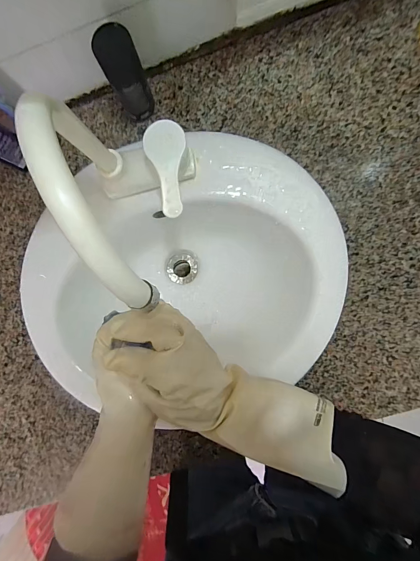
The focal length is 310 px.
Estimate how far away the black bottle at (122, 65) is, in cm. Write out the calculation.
Edges: (103, 23), (142, 121)
True size ≈ 13.4 cm
Size in pixels = √((142 - 103)² + (121 - 23)²) = 105 px
Depth = focal length × true size / size in pixels = 310 × 13.4 / 105 = 39.6 cm
